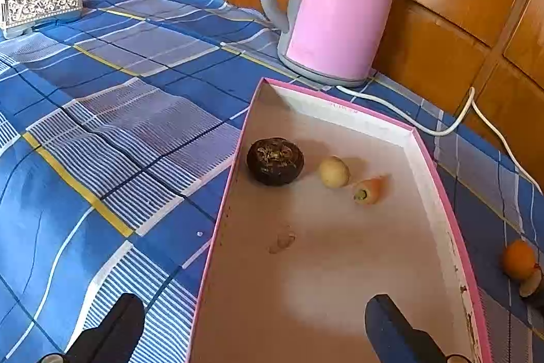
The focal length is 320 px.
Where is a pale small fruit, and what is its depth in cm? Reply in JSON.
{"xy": [334, 172], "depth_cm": 24.4}
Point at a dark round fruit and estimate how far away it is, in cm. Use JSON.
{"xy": [275, 160], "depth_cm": 23.0}
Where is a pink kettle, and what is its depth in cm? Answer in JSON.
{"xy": [334, 4], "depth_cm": 33.0}
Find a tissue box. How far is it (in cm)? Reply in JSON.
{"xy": [39, 2], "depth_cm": 36.8}
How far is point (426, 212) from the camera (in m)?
0.26
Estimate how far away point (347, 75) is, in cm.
39.7
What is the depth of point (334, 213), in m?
0.24
